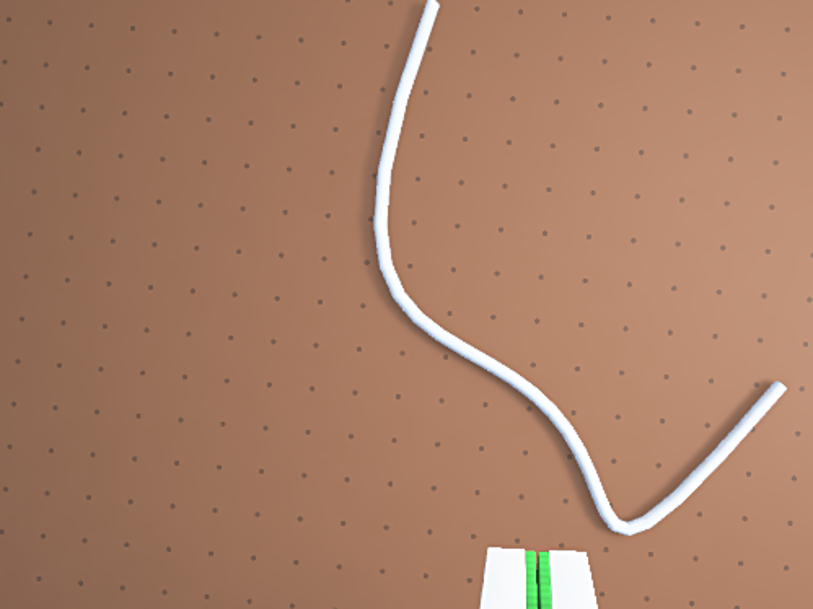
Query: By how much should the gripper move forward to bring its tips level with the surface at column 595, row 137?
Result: 24 cm
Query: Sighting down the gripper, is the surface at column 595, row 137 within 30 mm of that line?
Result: no
